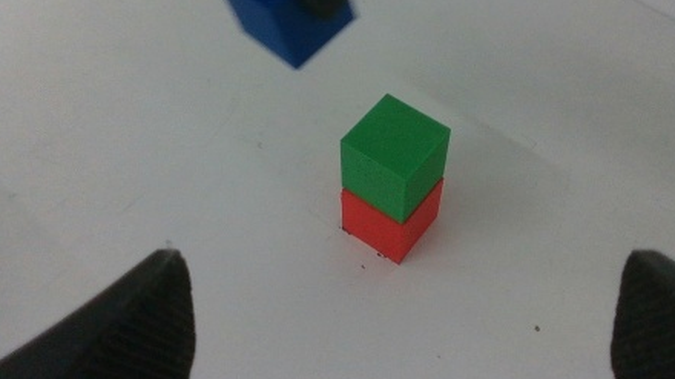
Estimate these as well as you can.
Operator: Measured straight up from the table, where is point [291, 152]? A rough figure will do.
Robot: 0 centimeters
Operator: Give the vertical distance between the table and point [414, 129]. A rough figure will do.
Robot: 11 centimeters
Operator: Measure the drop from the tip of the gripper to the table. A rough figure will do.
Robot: 32 centimeters
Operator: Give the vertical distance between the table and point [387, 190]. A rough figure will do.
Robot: 8 centimeters
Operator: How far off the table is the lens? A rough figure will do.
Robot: 43 centimeters
